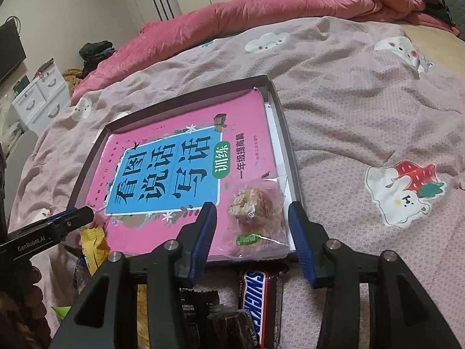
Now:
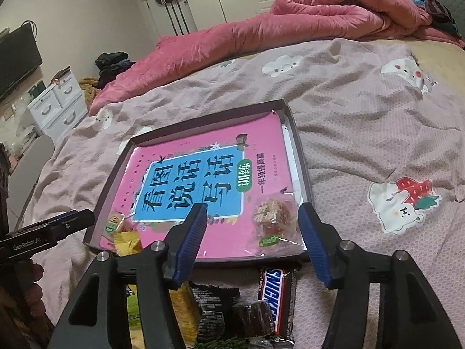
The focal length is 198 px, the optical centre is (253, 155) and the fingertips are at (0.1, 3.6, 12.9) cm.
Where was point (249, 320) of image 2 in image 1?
[225, 335]
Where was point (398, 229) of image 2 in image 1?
[402, 222]
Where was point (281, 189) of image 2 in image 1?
[263, 174]
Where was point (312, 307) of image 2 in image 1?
[302, 315]
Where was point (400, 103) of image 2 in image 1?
[396, 80]
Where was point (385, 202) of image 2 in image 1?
[384, 190]
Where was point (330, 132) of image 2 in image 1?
[320, 109]
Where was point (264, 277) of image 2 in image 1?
[243, 281]
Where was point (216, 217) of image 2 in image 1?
[190, 208]
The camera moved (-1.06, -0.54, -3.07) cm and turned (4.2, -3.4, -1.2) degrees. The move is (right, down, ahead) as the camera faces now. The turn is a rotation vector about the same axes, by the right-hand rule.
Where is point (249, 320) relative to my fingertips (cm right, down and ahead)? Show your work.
In image 1: (225, 335)
Lens distortion: too large to triangulate
Depth ≈ 10.3 cm
Right of the camera ≈ -0.3 cm
Down from the camera ≈ 11.6 cm
Offset = (right, down, depth) − fingertips = (-0.3, 11.6, 10.3) − (0.1, 3.6, 12.9) = (-0.4, 8.0, -2.6) cm
Is that point where the fingertips would close? no
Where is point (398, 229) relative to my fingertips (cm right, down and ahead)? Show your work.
In image 1: (402, 222)
Lens distortion: too large to triangulate
Depth ≈ 13.4 cm
Right of the camera ≈ 13.0 cm
Down from the camera ≈ 6.7 cm
Offset = (right, down, depth) − fingertips = (13.0, 6.7, 13.4) − (0.1, 3.6, 12.9) = (12.9, 3.1, 0.5) cm
Is that point where the fingertips would close? no
